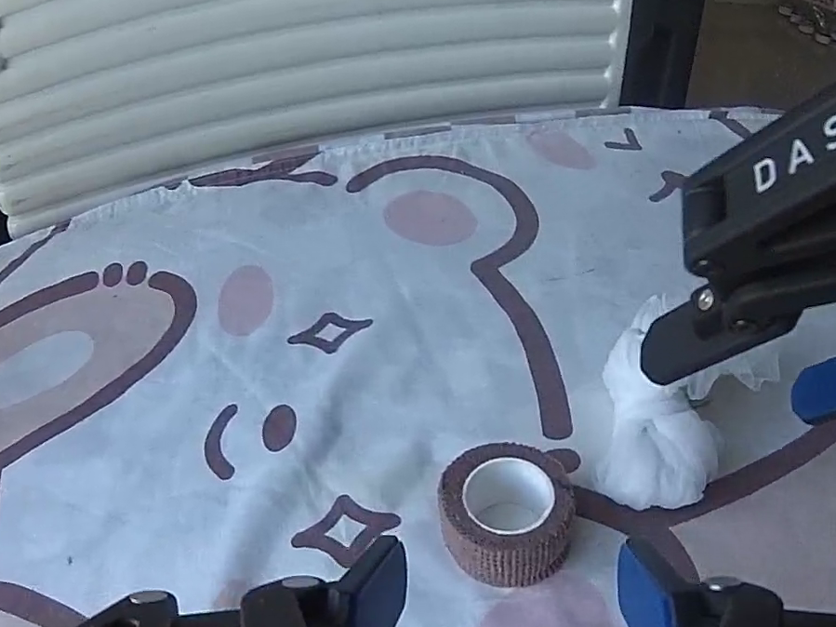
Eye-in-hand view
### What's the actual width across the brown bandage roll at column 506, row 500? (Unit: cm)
4.2 cm

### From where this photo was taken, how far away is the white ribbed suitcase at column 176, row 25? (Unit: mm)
310 mm

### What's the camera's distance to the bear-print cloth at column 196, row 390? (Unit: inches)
10.9 in

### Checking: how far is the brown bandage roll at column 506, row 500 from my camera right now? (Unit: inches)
9.0 in

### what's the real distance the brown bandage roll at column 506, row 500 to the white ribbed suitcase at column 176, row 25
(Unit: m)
0.312 m

